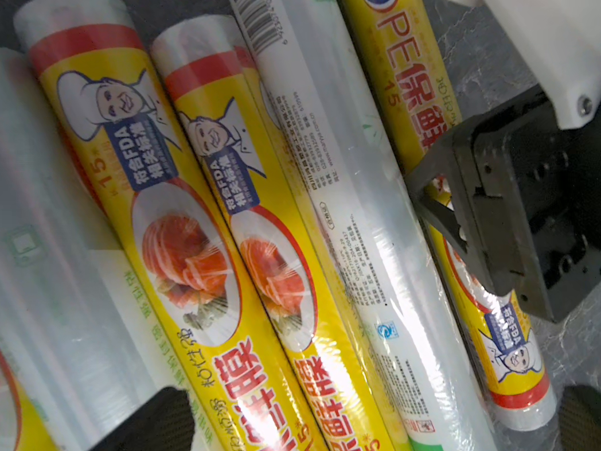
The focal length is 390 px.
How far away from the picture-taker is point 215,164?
176mm

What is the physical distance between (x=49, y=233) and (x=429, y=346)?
0.168 meters

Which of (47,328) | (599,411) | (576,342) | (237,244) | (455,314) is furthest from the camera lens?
(576,342)

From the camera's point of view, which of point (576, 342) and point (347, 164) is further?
point (576, 342)

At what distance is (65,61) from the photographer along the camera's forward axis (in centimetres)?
16.0

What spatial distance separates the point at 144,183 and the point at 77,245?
3.1cm

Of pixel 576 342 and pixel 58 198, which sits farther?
pixel 576 342

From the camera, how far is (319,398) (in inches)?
7.70

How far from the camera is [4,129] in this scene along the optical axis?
0.155 metres

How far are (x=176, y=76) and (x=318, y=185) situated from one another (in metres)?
0.075

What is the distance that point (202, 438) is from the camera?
184 millimetres

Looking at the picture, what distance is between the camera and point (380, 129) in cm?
18.4

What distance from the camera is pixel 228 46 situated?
17.1 cm

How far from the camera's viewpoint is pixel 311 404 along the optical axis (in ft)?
0.664

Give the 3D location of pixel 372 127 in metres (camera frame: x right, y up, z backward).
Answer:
(0.036, 0.045, -0.179)

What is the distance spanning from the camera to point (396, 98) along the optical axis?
191 mm

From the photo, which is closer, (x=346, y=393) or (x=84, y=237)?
(x=84, y=237)

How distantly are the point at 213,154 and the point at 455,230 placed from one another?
0.389ft

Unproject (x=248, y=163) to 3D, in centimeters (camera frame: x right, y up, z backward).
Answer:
(-2.1, 2.6, -17.3)

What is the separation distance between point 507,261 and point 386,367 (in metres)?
0.096

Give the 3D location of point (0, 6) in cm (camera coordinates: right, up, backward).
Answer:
(-12.8, 9.0, -18.7)

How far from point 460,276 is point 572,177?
9.7cm

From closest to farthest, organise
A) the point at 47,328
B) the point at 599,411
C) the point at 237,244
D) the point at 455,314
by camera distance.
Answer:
the point at 599,411 → the point at 47,328 → the point at 237,244 → the point at 455,314
